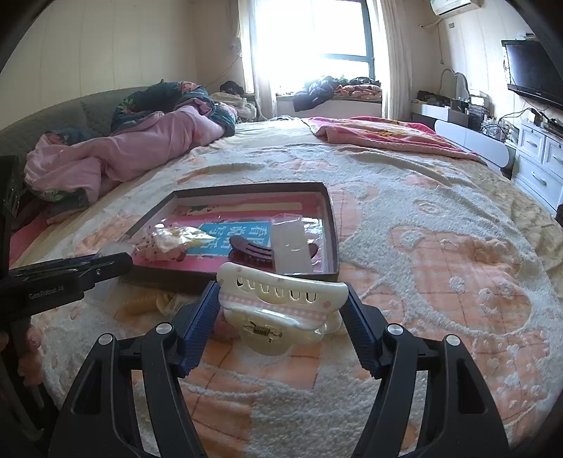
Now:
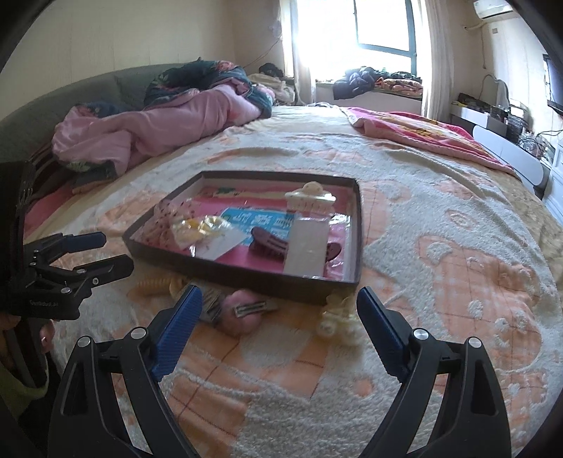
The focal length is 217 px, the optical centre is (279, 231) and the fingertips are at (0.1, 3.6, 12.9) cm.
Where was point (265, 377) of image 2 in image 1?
[264, 376]
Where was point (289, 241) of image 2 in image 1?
[269, 245]
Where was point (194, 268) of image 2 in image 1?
[178, 282]
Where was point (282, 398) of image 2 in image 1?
[285, 393]
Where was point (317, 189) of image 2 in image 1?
[286, 196]
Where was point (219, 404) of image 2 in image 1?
[223, 411]
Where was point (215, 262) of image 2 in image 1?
[201, 272]
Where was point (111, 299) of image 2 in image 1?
[99, 323]
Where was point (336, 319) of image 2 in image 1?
[324, 310]
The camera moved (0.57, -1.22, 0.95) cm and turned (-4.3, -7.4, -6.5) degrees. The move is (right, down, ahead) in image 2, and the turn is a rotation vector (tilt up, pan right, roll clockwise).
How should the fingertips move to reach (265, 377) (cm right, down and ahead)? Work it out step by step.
Same point in image 1: (264, 376)
Lens distortion: too large to triangulate
Estimated depth ≈ 13.6 cm
Right of the camera ≈ -1.0 cm
Down from the camera ≈ 11.0 cm
Offset = (right, down, depth) − fingertips = (-1.0, 11.0, 13.6) − (0.1, 3.6, 12.9) = (-1.1, 7.4, 0.7) cm
Is that point where the fingertips would close? no
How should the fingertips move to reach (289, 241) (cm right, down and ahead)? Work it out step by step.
Same point in image 1: (269, 245)
Lens distortion: small
With the camera's turn undone = (269, 245) rotated by (4.3, 7.4, 6.5) degrees = (296, 229)
Parallax in y = 229 − 241 = -12 px
Pixels from centre = 229 − 231 = -2 px
Depth = (focal length × move down − pixels from centre × move ahead) / parallax = (217 × (-1.22) − (-2) × 0.95) / (-12) = (-264.74 − (-1.9)) / (-12) = -262.84 / (-12) = 21.9 cm
Right of the camera = (x − centre x) × depth / focal length = (289 − 279) × 21.9 / 217 = 1.0 cm
Down from the camera = (y − centre y) × depth / focal length = (241 − 231) × 21.9 / 217 = 1.0 cm
Offset = (right, down, depth) − fingertips = (1.0, 1.0, 21.9) − (0.1, 3.6, 12.9) = (0.9, -2.6, 9.0) cm
Is that point where the fingertips would close? no
